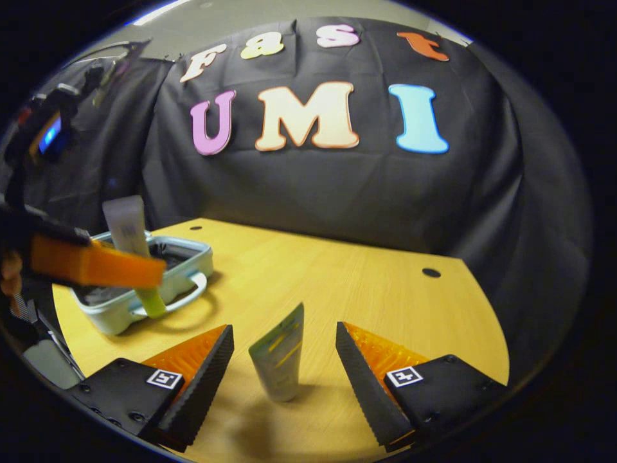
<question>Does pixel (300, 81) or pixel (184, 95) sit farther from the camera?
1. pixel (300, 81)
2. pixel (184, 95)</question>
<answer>2.</answer>
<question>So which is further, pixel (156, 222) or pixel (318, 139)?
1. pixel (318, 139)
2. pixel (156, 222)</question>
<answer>2.</answer>
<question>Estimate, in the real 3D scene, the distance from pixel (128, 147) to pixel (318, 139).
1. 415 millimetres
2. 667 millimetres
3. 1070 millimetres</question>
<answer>3.</answer>
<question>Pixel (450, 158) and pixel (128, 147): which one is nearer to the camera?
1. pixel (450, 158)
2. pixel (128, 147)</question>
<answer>1.</answer>
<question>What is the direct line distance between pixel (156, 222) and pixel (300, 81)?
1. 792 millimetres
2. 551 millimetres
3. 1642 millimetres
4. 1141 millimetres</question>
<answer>4.</answer>
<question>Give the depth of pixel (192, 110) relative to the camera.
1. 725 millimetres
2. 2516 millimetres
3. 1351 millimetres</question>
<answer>1.</answer>
